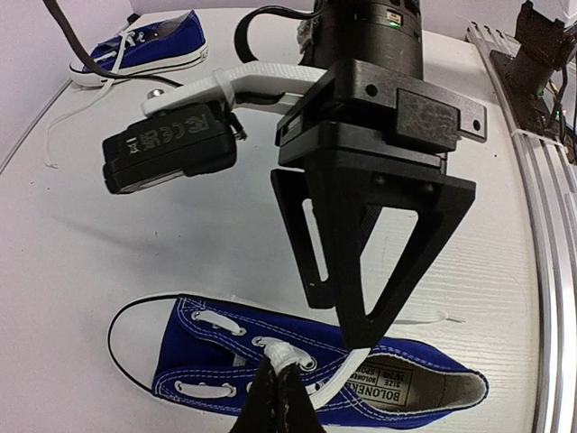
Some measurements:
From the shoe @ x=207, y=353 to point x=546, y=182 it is 15.4 in.
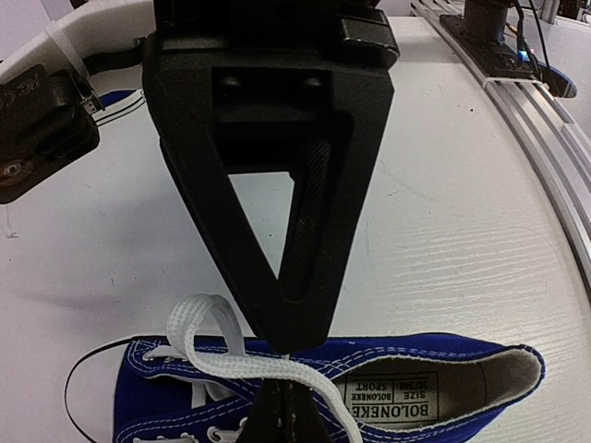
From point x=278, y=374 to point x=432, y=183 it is 8.3 in.
